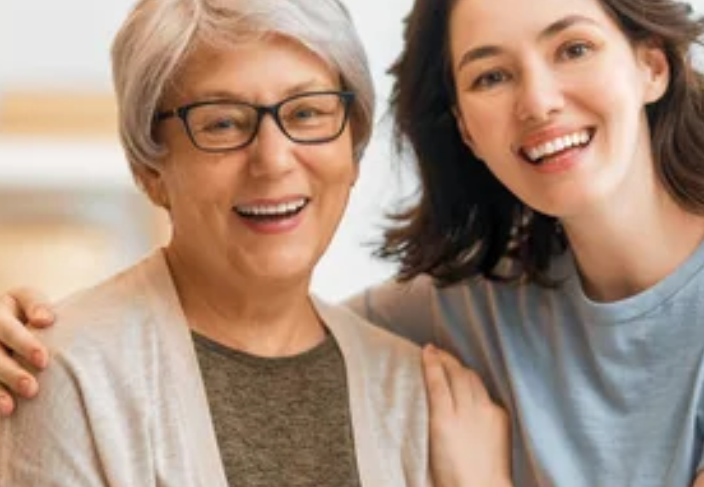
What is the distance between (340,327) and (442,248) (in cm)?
21

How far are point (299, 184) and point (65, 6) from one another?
285 cm

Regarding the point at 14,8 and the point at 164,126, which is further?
the point at 14,8

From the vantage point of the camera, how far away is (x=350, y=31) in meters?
1.86

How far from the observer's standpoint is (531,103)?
189 centimetres

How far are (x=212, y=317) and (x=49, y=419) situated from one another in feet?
0.77

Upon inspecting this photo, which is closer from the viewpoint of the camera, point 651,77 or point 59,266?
point 651,77

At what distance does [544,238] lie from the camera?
2091 millimetres

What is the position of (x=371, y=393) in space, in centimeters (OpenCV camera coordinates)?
(2, 15, 192)

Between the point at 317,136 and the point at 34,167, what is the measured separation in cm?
243

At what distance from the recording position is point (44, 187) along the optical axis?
4.43 meters

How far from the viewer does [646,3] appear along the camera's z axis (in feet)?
6.35

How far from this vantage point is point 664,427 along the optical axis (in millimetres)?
1892

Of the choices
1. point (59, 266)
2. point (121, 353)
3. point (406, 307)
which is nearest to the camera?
point (121, 353)

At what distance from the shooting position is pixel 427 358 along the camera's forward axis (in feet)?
6.55

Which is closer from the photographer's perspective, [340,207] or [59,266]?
[340,207]

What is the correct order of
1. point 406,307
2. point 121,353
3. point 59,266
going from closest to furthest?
point 121,353
point 406,307
point 59,266

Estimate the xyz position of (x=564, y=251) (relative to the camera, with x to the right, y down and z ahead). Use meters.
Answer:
(0.23, 0.01, 2.09)

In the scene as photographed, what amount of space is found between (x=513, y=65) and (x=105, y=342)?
1.65 feet

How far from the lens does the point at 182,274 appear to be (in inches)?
74.8

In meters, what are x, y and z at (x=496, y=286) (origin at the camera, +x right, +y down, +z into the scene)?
(0.16, 0.05, 2.09)

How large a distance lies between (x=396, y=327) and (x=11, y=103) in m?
2.39

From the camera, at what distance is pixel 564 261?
6.78 feet
